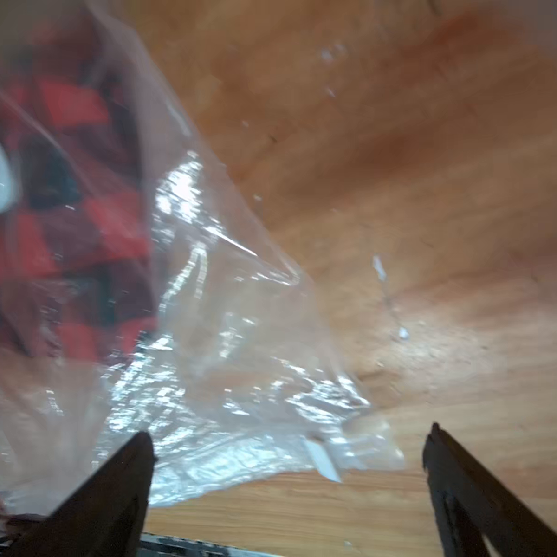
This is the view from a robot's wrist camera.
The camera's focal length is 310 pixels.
> How far is it from the fingertips to the small white slider? A rough figure will do.
~124 millimeters
